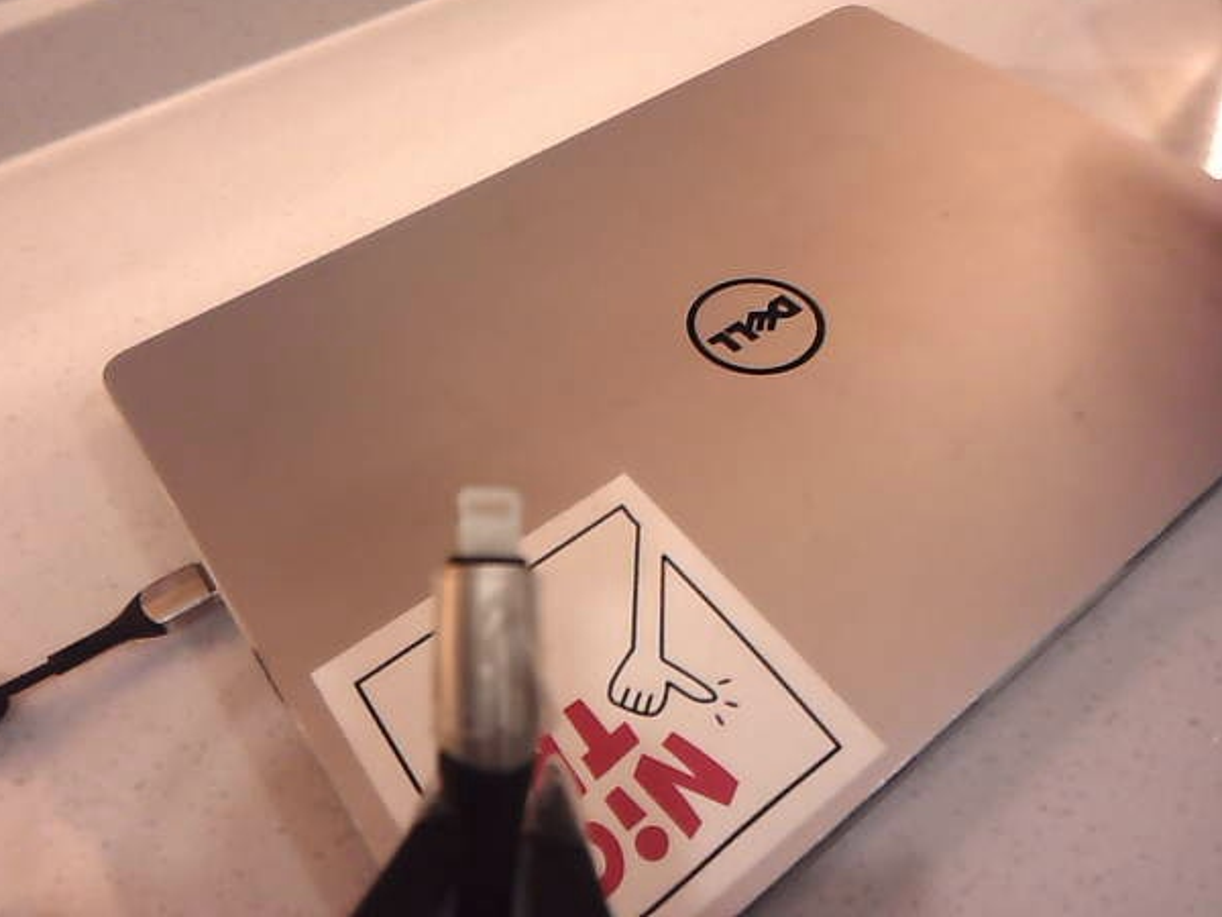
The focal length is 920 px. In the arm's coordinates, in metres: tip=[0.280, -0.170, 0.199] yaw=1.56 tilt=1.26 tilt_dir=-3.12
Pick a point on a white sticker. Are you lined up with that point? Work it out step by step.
White sticker: at (703, 742)
Where the gripper would land if lowered vertically: below the image
Error right in the image: about 0.023 m
Error up in the image: about 0.049 m
Image right, in the arm's axes = (cos(yaw), sin(yaw)) = (cos(1.56), sin(1.56)) = (0.011, 1.000)
Image up, in the arm's axes = (-sin(yaw), cos(yaw)) = (-1.000, 0.011)
Move = error right * image right + error up * image up = 0.023 * (0.011, 1.000) + 0.049 * (-1.000, 0.011) = (-0.049, 0.024) m
Target = tip + move = (0.280, -0.170) + (-0.049, 0.024) = (0.231, -0.146) m
Length of the move = sqrt((-0.049)^2 + 0.024^2) = 0.055 m
Lined up (within 0.02 m)? 0.055 >= 0.02, so no
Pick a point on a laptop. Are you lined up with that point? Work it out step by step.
Laptop: at (844, 337)
Where the gripper would land if lowered vertically: below the image
Error right in the image: about 0.071 m
Error up in the image: about 0.166 m
Image right, in the arm's axes = (cos(yaw), sin(yaw)) = (cos(1.56), sin(1.56)) = (0.011, 1.000)
Image up, in the arm's axes = (-sin(yaw), cos(yaw)) = (-1.000, 0.011)
Move = error right * image right + error up * image up = 0.071 * (0.011, 1.000) + 0.166 * (-1.000, 0.011) = (-0.165, 0.073) m
Target = tip + move = (0.280, -0.170) + (-0.165, 0.073) = (0.115, -0.097) m
Length of the move = sqrt((-0.165)^2 + 0.073^2) = 0.180 m
Lined up (within 0.02 m)? 0.180 >= 0.02, so no
